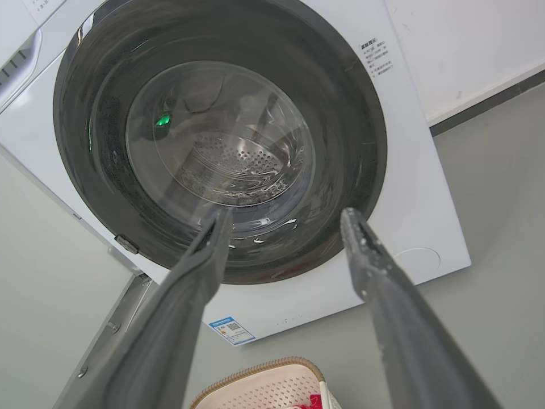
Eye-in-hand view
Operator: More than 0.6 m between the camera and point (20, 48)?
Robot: no
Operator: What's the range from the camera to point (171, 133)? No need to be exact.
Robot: around 0.46 m
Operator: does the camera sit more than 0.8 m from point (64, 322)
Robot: yes
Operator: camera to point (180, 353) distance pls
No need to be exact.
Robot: around 0.07 m
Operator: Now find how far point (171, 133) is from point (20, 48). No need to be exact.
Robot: around 0.24 m
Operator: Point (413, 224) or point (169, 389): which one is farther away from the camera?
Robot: point (413, 224)
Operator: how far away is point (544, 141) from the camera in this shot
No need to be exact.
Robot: around 0.72 m
